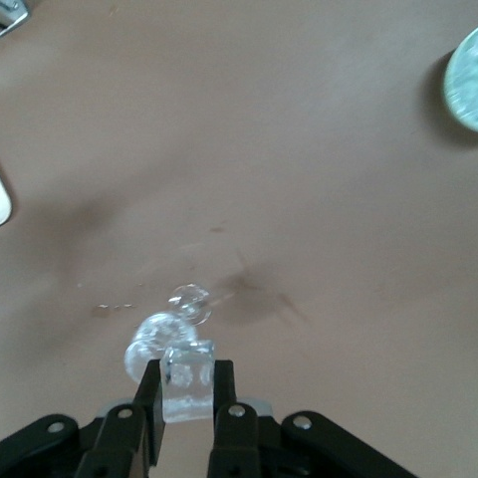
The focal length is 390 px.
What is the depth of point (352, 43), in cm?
51.9
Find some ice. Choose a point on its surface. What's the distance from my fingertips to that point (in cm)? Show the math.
Where the fingertips would meet: pixel (189, 380), depth ≈ 16.4 cm
Ice: pixel (187, 363), depth ≈ 15.5 cm
Forward = object depth − fingertip depth = 15.5 − 16.4 = -0.9 cm
Right of the fingertips ≈ 0.0 cm
Down from the fingertips ≈ -1.0 cm
Distance = √(forward² + right² + down²) = √((-0.9)² + 0.0² + (-1.0)²) = 1.3 cm
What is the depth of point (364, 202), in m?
0.553
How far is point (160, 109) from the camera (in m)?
0.574
